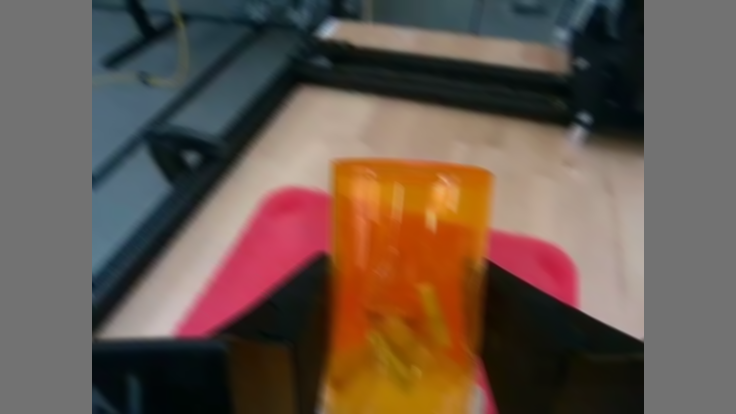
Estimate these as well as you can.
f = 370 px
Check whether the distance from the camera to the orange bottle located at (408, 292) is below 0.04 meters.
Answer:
No.
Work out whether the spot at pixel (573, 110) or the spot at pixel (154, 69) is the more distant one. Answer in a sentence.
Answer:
The spot at pixel (154, 69) is deeper.
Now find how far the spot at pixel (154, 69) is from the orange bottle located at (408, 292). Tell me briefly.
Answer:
Straight line: 2.467 meters.
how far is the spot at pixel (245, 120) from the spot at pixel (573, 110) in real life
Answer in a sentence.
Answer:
It comes to 0.317 meters.
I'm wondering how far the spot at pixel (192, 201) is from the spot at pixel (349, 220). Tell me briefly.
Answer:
Around 0.273 meters, point to point.
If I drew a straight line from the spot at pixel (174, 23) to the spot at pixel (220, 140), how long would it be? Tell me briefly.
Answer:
Roughly 2.637 meters in a straight line.
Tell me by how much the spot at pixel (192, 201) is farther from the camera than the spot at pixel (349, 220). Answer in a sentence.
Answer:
It's 0.231 meters deeper.
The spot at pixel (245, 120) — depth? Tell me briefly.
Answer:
Estimated at 0.370 meters.
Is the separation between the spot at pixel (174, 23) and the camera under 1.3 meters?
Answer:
No.
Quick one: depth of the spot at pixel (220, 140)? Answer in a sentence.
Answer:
The spot at pixel (220, 140) sits about 0.336 meters away.
